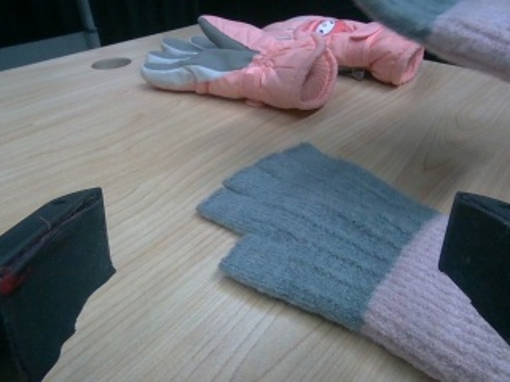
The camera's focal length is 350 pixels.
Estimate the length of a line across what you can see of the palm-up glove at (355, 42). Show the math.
Real size ≈ 15.4 cm
Endpoints: (293, 19), (418, 67)
Size in the image = √((418 - 293)² + (67 - 19)²) = 134 px
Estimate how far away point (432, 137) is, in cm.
26.5
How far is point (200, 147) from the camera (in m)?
0.262
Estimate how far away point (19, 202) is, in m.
0.212
